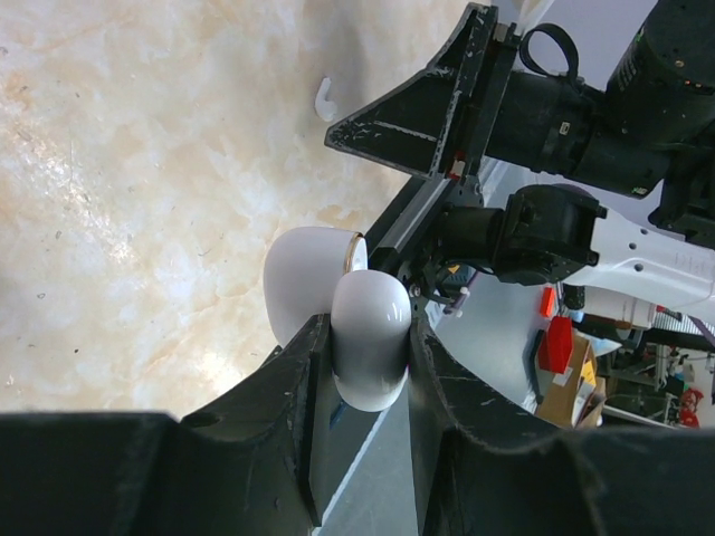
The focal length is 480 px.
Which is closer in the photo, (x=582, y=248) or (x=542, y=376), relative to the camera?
(x=582, y=248)

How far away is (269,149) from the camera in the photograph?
0.32m

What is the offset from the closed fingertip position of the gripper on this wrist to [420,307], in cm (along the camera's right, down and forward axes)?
(6.2, 2.1, 34.7)

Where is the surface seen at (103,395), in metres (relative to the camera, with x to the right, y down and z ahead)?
(-0.131, 0.066, 0.249)

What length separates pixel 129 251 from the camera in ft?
0.83

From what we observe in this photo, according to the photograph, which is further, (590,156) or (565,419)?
(565,419)

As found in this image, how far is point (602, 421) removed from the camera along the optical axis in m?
3.89

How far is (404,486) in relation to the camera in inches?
20.40

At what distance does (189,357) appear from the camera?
0.29 m

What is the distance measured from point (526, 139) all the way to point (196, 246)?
0.21 metres

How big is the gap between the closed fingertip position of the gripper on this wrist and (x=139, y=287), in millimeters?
162

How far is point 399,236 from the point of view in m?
0.46

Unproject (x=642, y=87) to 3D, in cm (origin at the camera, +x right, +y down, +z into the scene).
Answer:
(14.1, -8.9, 23.3)

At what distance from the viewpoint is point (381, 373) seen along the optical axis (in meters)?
0.13

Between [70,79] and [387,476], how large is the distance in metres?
0.43

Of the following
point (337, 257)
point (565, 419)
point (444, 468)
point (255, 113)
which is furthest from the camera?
point (565, 419)

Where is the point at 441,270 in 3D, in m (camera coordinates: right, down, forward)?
(0.089, 0.003, 0.509)

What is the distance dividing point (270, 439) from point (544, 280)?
0.41 metres

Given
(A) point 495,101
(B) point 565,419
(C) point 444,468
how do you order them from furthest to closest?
1. (B) point 565,419
2. (A) point 495,101
3. (C) point 444,468

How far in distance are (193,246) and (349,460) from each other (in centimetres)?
25.1

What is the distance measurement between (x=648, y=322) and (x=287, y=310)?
1031 mm

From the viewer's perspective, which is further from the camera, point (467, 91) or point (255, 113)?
point (255, 113)

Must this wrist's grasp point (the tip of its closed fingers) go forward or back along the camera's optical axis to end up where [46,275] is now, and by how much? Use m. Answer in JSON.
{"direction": "forward", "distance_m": 0.072}

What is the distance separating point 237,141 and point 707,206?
0.911ft

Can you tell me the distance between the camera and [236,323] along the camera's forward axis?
315 millimetres

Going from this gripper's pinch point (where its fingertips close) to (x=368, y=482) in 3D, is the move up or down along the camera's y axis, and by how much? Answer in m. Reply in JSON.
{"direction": "down", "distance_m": 0.186}

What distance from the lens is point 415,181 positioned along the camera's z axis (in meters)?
0.48
